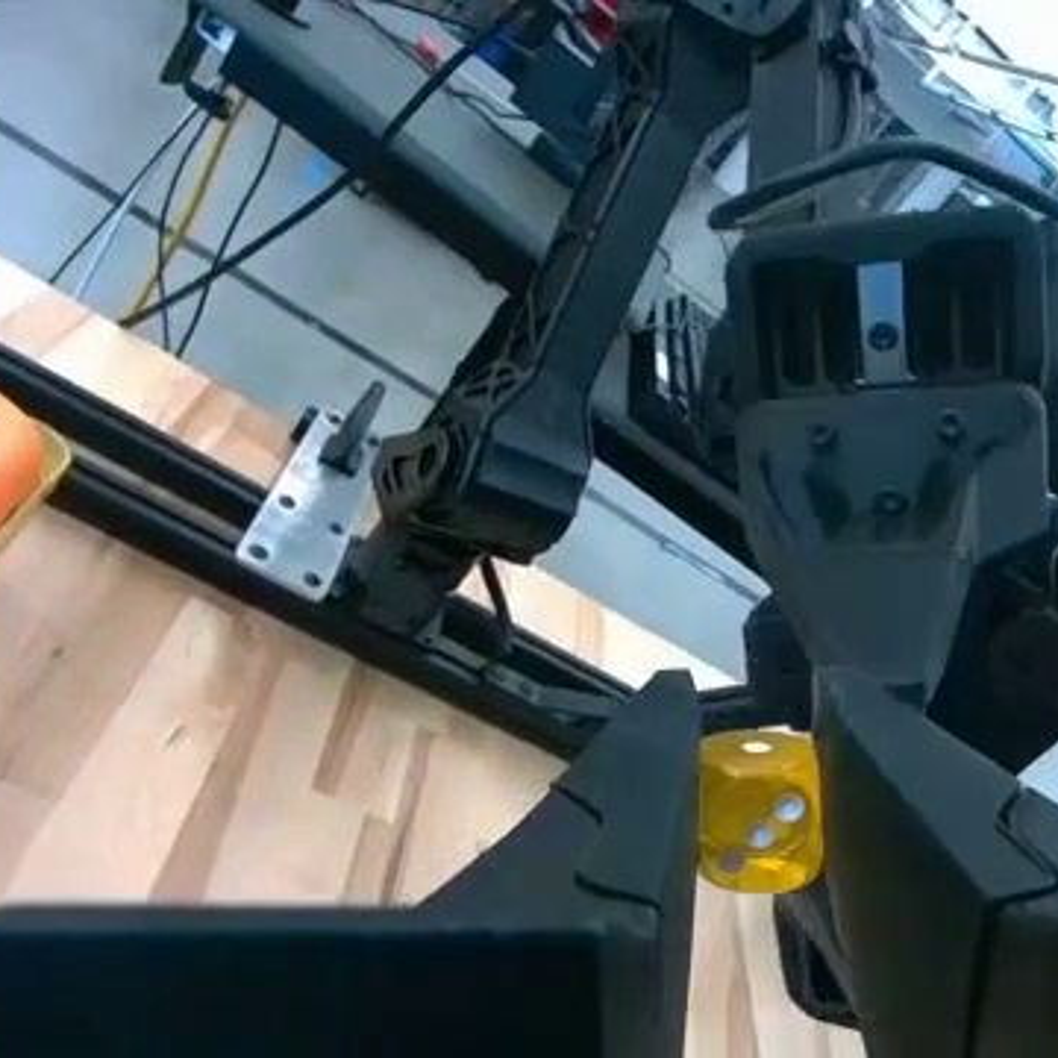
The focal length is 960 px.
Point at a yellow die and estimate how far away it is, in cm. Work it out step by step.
Position in the image: (759, 768)
Edge pixels: (761, 733), (761, 891)
Size in pixels = 891 - 733 = 158 px
Real size ≈ 1.6 cm
Depth = focal length · real size / size in pixels = 960 · 1.6 / 158 = 9.7 cm
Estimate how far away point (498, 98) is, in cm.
98.0
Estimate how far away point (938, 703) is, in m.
0.21
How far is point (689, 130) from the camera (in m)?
0.46
